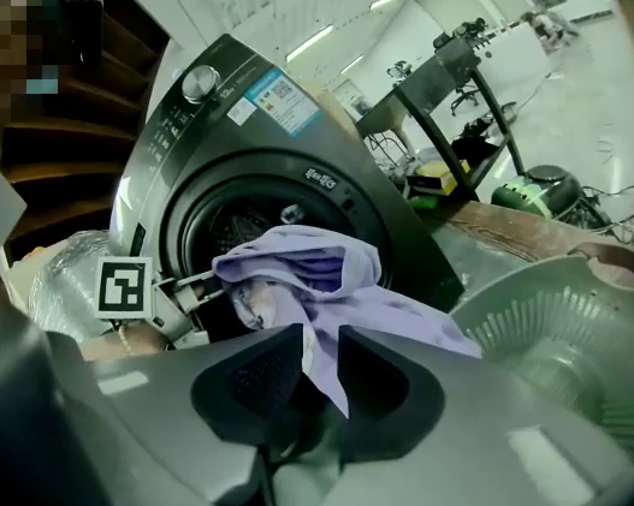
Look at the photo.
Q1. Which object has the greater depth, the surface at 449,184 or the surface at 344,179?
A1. surface at 449,184

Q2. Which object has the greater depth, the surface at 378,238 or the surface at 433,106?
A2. surface at 433,106

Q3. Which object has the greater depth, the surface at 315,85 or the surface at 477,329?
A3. surface at 315,85

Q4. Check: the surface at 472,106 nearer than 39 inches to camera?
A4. Nope.

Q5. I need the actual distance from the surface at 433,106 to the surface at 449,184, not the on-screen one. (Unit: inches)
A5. 13

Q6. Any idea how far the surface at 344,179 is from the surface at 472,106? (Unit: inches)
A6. 112

